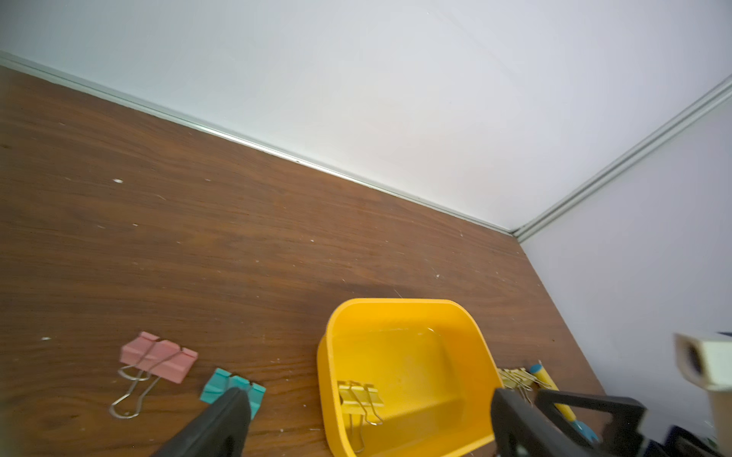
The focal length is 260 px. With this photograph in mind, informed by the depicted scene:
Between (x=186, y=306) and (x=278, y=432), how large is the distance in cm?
15.5

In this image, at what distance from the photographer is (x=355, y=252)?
436 mm

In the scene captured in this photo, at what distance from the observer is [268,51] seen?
369 millimetres

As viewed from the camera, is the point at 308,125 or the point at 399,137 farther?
the point at 399,137

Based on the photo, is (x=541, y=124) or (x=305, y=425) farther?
(x=541, y=124)

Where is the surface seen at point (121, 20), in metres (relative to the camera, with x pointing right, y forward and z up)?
(-0.307, 0.324, 0.266)

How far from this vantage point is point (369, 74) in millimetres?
411

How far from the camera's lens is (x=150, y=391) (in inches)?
8.90

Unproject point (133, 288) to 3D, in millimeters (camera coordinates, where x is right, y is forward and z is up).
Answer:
(-237, 260, -41)

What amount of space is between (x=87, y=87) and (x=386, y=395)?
1.865 ft

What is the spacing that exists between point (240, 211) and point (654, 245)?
864 mm

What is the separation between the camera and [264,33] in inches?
13.93

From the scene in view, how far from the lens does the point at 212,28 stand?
341 mm

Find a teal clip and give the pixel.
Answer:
(221, 384)

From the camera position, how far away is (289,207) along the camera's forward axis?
0.418m

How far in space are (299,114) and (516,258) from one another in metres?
0.660

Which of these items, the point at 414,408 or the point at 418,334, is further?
the point at 418,334

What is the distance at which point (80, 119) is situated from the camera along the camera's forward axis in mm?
330
